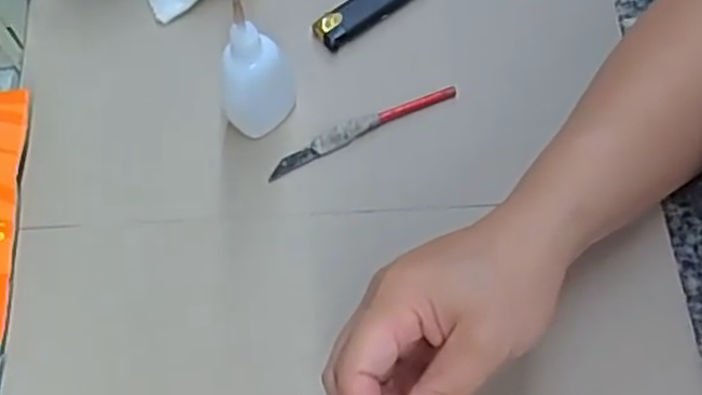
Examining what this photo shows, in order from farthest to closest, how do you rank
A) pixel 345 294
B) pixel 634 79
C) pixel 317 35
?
pixel 317 35, pixel 345 294, pixel 634 79

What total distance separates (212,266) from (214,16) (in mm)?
184

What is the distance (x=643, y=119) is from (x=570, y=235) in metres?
0.082

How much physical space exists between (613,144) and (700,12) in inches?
3.79

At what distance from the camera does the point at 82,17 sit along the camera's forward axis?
50.6cm

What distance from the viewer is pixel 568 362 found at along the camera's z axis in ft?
1.309

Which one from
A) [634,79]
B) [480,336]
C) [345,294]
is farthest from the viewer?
[345,294]

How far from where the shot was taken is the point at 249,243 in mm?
434

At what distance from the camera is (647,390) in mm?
395

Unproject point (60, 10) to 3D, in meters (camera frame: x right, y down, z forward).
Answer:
(-0.194, -0.125, 0.507)

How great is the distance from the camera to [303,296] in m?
0.431

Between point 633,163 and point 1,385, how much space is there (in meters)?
0.333

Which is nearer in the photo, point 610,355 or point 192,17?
point 610,355

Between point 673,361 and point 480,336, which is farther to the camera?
point 673,361

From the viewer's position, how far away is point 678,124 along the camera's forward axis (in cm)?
38.1

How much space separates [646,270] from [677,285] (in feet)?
0.058

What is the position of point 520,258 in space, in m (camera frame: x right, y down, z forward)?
(0.069, 0.025, 0.322)

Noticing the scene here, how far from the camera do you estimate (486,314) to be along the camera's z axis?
1.021 feet

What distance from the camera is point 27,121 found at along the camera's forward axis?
0.457m

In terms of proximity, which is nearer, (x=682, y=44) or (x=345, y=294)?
(x=682, y=44)

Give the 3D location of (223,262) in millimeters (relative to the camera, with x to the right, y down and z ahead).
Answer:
(-70, 36, 428)

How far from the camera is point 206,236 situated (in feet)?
1.423
